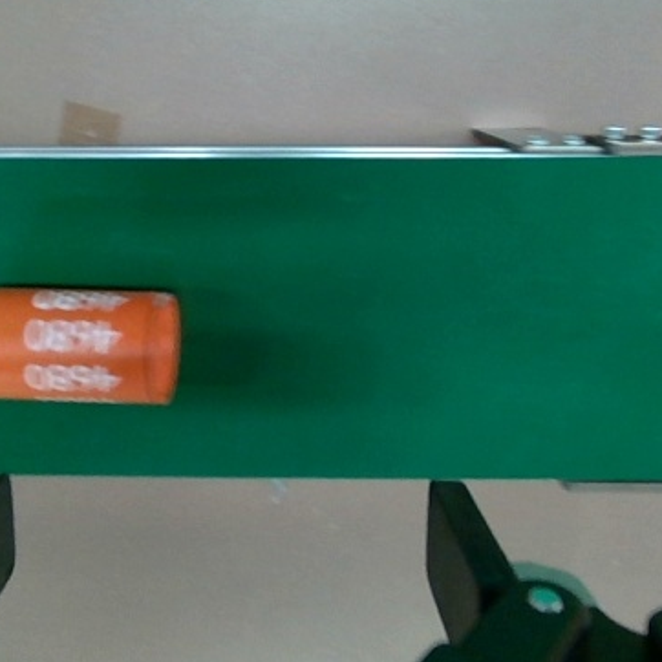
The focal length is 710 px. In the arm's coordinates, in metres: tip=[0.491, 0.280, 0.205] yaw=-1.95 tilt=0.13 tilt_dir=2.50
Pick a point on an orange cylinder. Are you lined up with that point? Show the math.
Orange cylinder: at (64, 344)
Going straight down, the gripper lands at: (255, 302)
Error right in the picture ≈ -0.071 m
Error up in the picture ≈ -0.006 m
Picture right, in the arm's axes = (cos(yaw), sin(yaw)) = (cos(-1.95), sin(-1.95)) = (-0.370, -0.929)
Picture up, in the arm's axes = (-sin(yaw), cos(yaw)) = (0.929, -0.370)
Move = error right · picture right + error up · picture up = -0.071 · (-0.370, -0.929) + (-0.006) · (0.929, -0.370) = (0.021, 0.068) m
New position = tip + move = (0.491, 0.280) + (0.021, 0.068) = (0.512, 0.348) m
Length of the move = √(0.021² + 0.068²) = 0.071 m
Lined up (within 0.02 m)? 0.071 ≥ 0.02, so no
